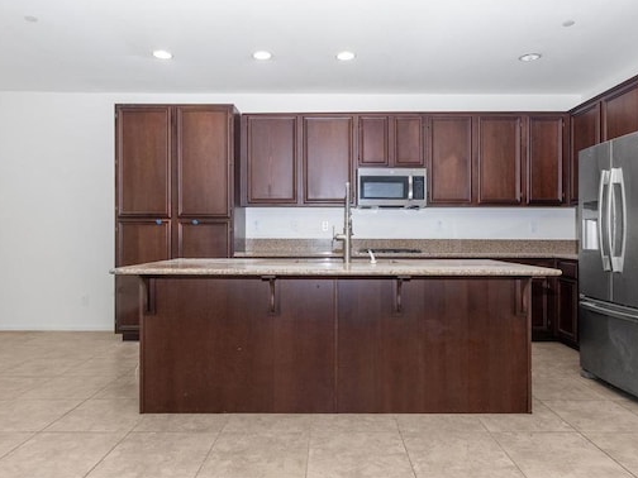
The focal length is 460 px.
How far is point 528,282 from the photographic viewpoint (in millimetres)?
2772

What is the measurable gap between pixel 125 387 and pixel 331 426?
1.66 m

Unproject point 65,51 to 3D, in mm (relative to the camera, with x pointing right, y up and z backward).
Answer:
(-2241, 1662, -4081)

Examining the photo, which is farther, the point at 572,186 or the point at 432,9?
the point at 572,186

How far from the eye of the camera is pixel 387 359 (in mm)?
2843

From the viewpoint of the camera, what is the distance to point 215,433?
8.54ft

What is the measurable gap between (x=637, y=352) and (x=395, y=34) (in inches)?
112

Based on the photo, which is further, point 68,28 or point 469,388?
point 68,28

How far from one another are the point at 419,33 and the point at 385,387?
2.69m

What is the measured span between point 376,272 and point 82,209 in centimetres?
415

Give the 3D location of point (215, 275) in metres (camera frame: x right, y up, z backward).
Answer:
(-0.61, -0.21, -2.74)

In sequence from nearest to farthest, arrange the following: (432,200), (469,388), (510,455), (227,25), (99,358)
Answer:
(510,455) < (469,388) < (227,25) < (99,358) < (432,200)

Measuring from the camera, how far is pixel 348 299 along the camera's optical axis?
2850 millimetres

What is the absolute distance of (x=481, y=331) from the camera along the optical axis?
2823mm

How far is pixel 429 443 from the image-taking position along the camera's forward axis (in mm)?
2457

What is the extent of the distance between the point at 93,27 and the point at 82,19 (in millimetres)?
131

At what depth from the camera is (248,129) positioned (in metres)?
5.02

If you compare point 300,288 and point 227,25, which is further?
point 227,25

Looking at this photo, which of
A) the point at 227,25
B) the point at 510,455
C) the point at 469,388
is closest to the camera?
the point at 510,455

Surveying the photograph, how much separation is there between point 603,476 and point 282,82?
4.27 meters

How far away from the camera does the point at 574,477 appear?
211cm

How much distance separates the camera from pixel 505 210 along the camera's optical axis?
529 cm

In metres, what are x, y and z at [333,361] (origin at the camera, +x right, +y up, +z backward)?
(0.09, -0.75, -2.85)
